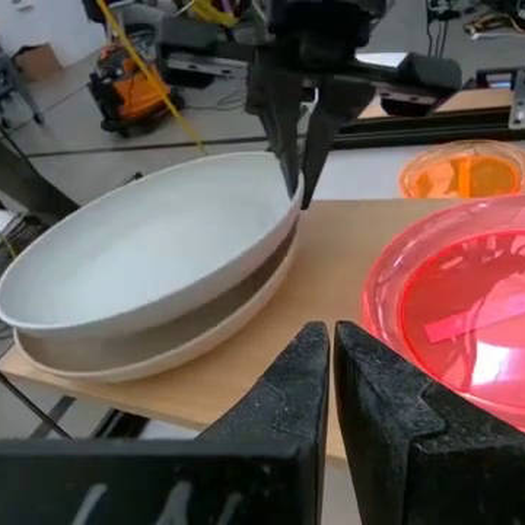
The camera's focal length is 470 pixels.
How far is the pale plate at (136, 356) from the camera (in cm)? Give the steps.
Physical size ≈ 14.4 cm
Opposite edges: (39, 368), (279, 284)
Apparent size = √((279 - 39)² + (368 - 284)²) = 254 px
Distance from the camera = focal length · physical size / apparent size = 470 · 14.4 / 254 = 26.6 cm
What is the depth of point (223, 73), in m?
0.293
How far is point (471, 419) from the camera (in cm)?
6.2
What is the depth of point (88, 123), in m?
4.221
